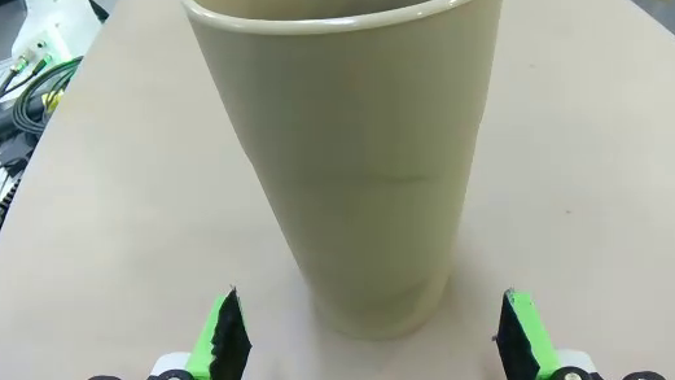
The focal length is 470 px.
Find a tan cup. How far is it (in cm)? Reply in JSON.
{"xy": [345, 30], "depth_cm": 8.7}
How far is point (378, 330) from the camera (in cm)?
19.2
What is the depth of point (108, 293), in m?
0.23
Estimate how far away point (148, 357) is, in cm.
20.1
